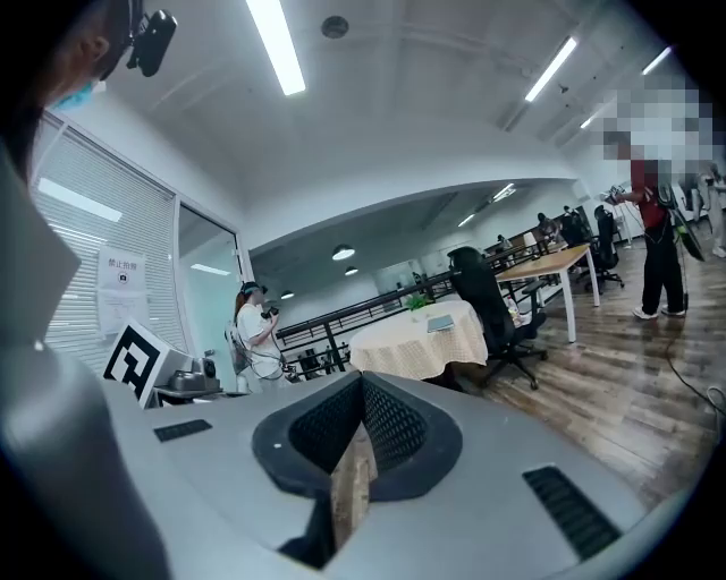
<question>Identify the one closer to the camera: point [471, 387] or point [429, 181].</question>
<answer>point [471, 387]</answer>
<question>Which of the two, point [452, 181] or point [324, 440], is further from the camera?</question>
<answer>point [452, 181]</answer>
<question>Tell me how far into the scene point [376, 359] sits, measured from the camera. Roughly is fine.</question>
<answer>0.9 m</answer>
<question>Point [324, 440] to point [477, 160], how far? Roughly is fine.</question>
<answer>3.5 m</answer>
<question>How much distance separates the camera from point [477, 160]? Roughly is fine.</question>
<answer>2.1 m</answer>
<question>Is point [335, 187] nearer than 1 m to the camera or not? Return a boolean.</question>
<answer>false</answer>
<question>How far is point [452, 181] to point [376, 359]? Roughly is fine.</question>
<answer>2.5 m</answer>
